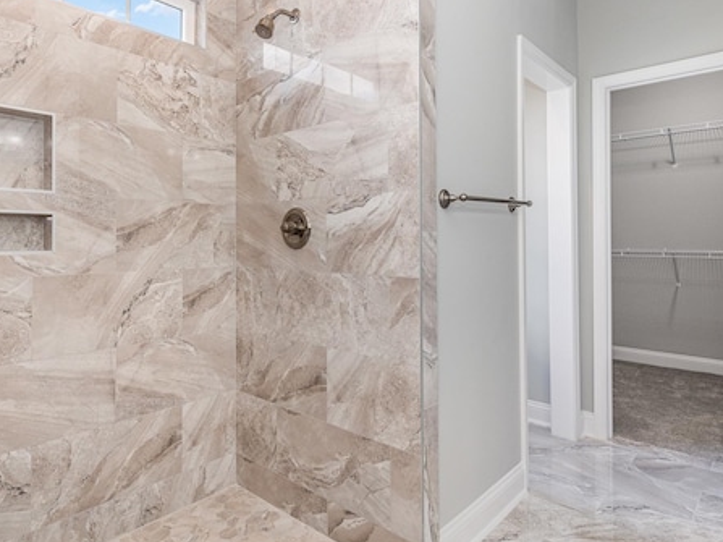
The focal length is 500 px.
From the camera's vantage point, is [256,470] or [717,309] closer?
[256,470]

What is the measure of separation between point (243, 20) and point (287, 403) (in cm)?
178

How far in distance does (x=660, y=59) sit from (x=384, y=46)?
1.90 metres

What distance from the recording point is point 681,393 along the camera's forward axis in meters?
4.18

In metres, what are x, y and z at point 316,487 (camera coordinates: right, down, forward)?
(-0.19, 0.88, 2.05)

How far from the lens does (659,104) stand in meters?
4.69

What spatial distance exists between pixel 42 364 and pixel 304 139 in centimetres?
131

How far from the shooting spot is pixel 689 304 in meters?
4.79

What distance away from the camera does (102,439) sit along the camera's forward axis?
1.81m

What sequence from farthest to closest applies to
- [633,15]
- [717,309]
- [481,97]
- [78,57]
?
1. [717,309]
2. [633,15]
3. [481,97]
4. [78,57]

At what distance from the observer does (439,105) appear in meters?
1.85

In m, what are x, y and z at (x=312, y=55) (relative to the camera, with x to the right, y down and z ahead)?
(-0.21, -0.89, 2.00)

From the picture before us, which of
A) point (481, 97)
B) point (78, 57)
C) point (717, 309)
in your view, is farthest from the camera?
point (717, 309)

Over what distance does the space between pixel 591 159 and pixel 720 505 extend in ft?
5.93

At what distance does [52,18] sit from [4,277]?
929 millimetres

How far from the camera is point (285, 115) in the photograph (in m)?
2.09

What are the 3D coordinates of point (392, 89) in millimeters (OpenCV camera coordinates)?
(103, -650, 1771)

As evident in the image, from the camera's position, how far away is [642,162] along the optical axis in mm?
4839

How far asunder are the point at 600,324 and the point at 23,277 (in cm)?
297

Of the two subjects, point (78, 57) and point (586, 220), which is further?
point (586, 220)

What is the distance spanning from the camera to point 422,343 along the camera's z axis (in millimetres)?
1751

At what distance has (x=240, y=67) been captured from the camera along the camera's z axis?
2265 mm

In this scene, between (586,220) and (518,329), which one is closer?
(518,329)
